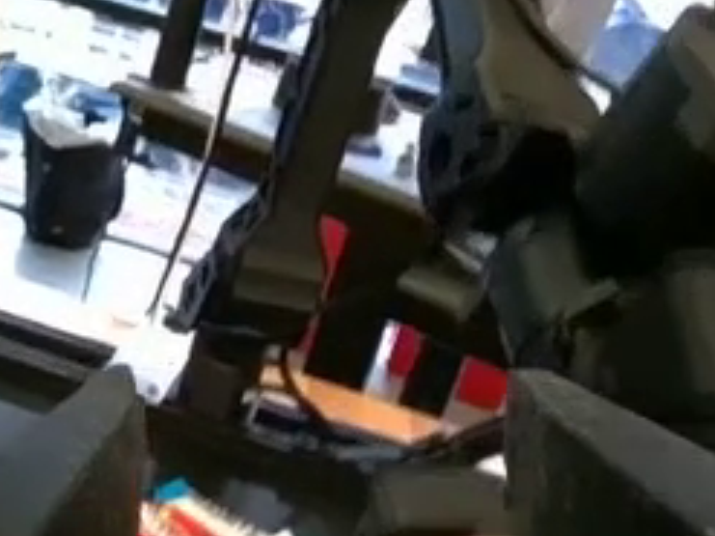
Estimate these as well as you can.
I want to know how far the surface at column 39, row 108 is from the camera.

316.8 cm

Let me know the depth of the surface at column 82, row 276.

286.9 cm

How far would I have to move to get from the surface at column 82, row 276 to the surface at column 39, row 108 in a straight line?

70.7 cm

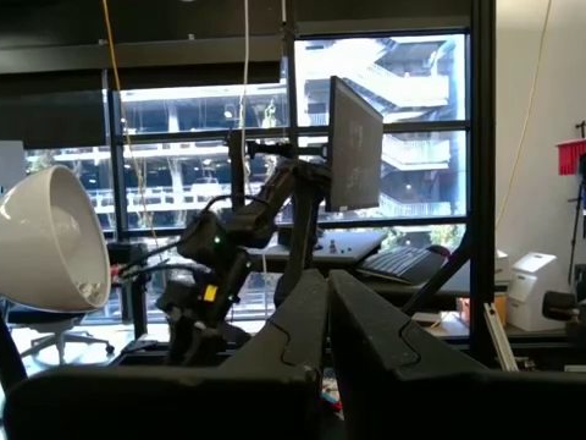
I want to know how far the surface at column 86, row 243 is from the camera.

38.6 cm

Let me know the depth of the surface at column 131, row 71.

320.0 cm

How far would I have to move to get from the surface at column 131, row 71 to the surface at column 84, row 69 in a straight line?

36.4 cm

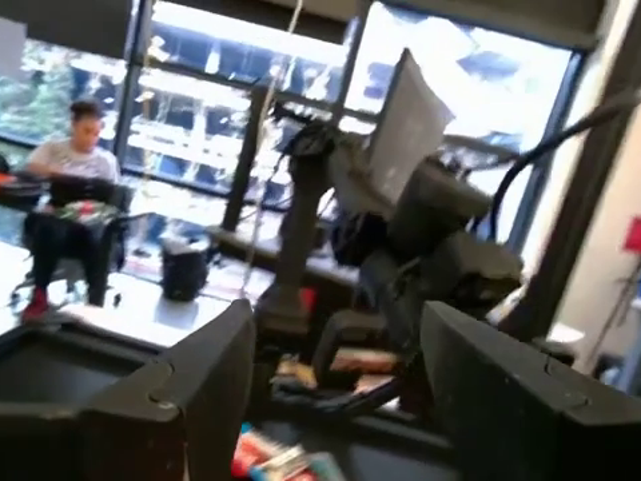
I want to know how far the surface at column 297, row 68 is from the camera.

319.2 cm

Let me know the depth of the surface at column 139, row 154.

321.0 cm

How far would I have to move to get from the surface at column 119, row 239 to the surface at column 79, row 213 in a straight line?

39.2 cm

